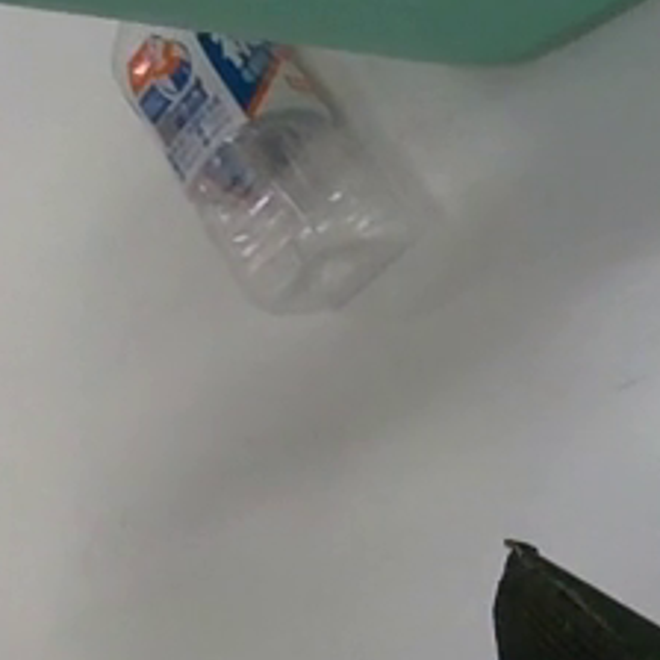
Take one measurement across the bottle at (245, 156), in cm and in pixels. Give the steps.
Real span ≈ 7.6 cm
Endpoints: (185, 197), (327, 102)
Apparent span = √((327 − 185)² + (197 − 102)²) = 171 px
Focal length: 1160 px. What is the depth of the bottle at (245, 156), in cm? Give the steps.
Depth = focal length × real span / apparent span = 1160 × 7.6 / 171 = 51.6 cm
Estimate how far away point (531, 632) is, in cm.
13.1
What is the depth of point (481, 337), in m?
0.493
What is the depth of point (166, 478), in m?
0.631
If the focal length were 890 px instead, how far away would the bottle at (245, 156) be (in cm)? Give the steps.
Depth = focal length × real span / apparent span = 890 × 7.6 / 171 = 39.6 cm
